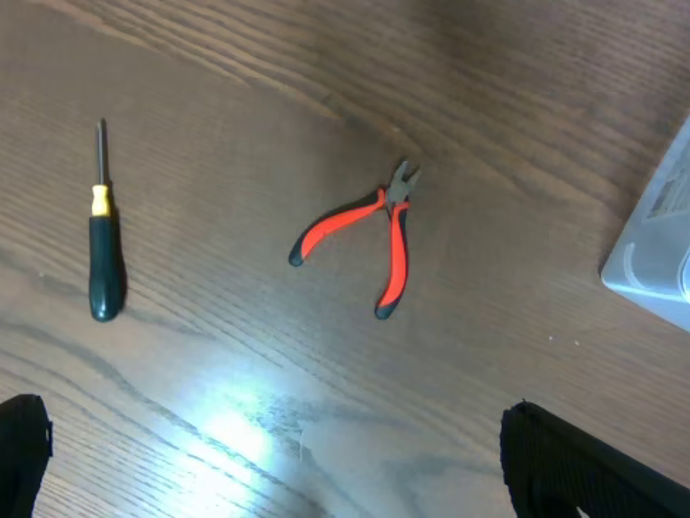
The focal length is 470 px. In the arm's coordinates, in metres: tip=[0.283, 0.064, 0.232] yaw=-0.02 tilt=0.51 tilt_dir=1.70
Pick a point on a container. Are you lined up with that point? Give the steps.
Container: pixel (667, 271)
Where the gripper would land: (301, 323)
Error right in the image ~ 0.197 m
Error up in the image ~ 0.037 m
Image right, in the arm's axes = (cos(yaw), sin(yaw)) = (cos(-0.02), sin(-0.02)) = (1.000, -0.020)
Image up, in the arm's axes = (-sin(yaw), cos(yaw)) = (0.020, 1.000)
Move = error right * image right + error up * image up = 0.197 * (1.000, -0.020) + 0.037 * (0.020, 1.000) = (0.198, 0.033) m
Goal = tip + move = (0.283, 0.064) + (0.198, 0.033) = (0.481, 0.097) m
Length of the move = sqrt(0.198**2 + 0.033**2) = 0.201 m
Lined up (within 0.02 m)? 0.201 >= 0.02, so no
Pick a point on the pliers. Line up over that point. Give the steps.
Pliers: pixel (390, 196)
Where the gripper would land: (301, 323)
Error right in the image ~ 0.061 m
Error up in the image ~ 0.091 m
Image right, in the arm's axes = (cos(yaw), sin(yaw)) = (cos(-0.02), sin(-0.02)) = (1.000, -0.020)
Image up, in the arm's axes = (-sin(yaw), cos(yaw)) = (0.020, 1.000)
Move = error right * image right + error up * image up = 0.061 * (1.000, -0.020) + 0.091 * (0.020, 1.000) = (0.063, 0.090) m
Goal = tip + move = (0.283, 0.064) + (0.063, 0.090) = (0.346, 0.154) m
Length of the move = sqrt(0.063**2 + 0.090**2) = 0.110 m
Lined up to begin with (within 0.02 m)? 0.110 >= 0.02, so no
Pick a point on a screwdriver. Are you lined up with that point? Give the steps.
Screwdriver: pixel (105, 279)
Where the gripper would land: (301, 323)
Error right in the image ~ -0.141 m
Error up in the image ~ 0.030 m
Image right, in the arm's axes = (cos(yaw), sin(yaw)) = (cos(-0.02), sin(-0.02)) = (1.000, -0.020)
Image up, in the arm's axes = (-sin(yaw), cos(yaw)) = (0.020, 1.000)
Move = error right * image right + error up * image up = -0.141 * (1.000, -0.020) + 0.030 * (0.020, 1.000) = (-0.140, 0.033) m
Goal = tip + move = (0.283, 0.064) + (-0.140, 0.033) = (0.143, 0.097) m
Length of the move = sqrt((-0.140)**2 + 0.033**2) = 0.144 m
Lined up (within 0.02 m)? 0.144 >= 0.02, so no
